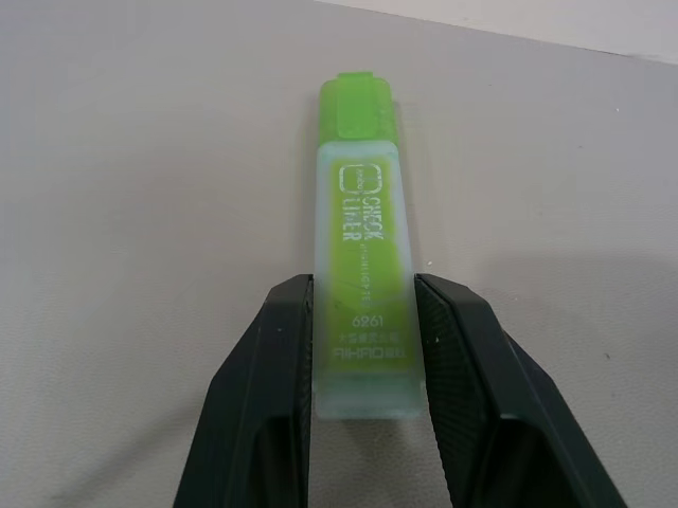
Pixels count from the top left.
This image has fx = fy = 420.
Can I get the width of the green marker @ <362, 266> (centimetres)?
Approximately 2.3 centimetres.

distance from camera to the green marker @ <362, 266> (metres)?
Approximately 0.099 metres.

